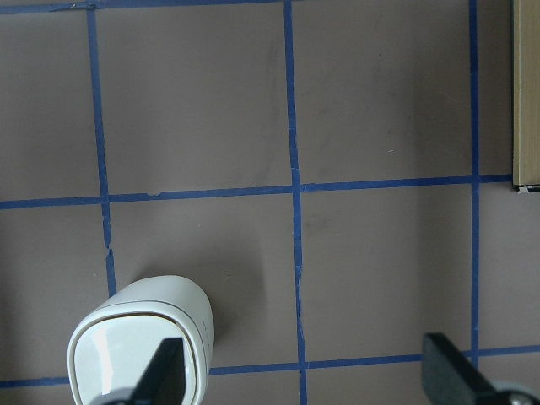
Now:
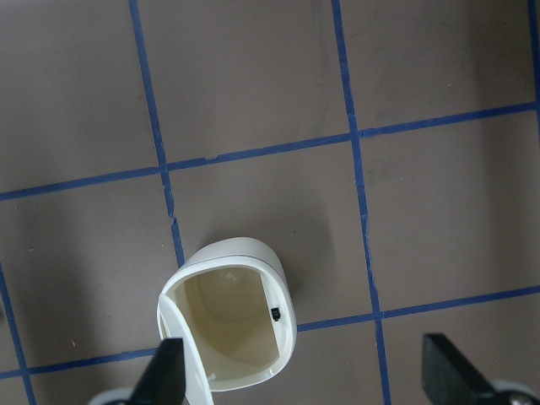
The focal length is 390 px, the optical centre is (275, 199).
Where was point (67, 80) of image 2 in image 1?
[19, 103]
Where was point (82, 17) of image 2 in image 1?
[40, 43]
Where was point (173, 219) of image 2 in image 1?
[109, 250]
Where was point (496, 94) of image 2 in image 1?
[434, 165]
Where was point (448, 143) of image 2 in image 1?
[385, 206]
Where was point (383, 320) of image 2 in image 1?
[308, 370]
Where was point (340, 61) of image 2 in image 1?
[289, 116]
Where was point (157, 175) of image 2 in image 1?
[97, 205]
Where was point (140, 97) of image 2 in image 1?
[89, 127]
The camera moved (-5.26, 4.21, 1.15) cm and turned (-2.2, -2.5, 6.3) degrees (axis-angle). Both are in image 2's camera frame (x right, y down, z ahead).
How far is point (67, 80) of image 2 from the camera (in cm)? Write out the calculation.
In image 1: (19, 103)
Lens distortion: small
Corrected for the turn = (19, 103) rotated by (2.2, 2.5, -6.3) degrees = (31, 117)
Shift in y = 117 - 80 = 37 px
Pixels from centre = 117 - 199 = -82 px
Depth = (focal length × move down - pixels from centre × move ahead) / shift = (390 × 4.21 - (-82) × 1.15) / 37 = (1641.9 - (-94.3)) / 37 = 1736.2 / 37 = 46.9 cm
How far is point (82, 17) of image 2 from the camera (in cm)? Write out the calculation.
In image 1: (40, 43)
Lens distortion: small
Corrected for the turn = (40, 43) rotated by (2.2, 2.5, -6.3) degrees = (43, 55)
Shift in x = 43 - 82 = -39 px
Pixels from centre = 43 - 275 = -232 px
Depth = (focal length × move right - pixels from centre × move ahead) / shift = (390 × (-5.26) - (-232) × 1.15) / (-39) = (-2051.4 - (-266.8)) / (-39) = -1784.6 / (-39) = 45.8 cm
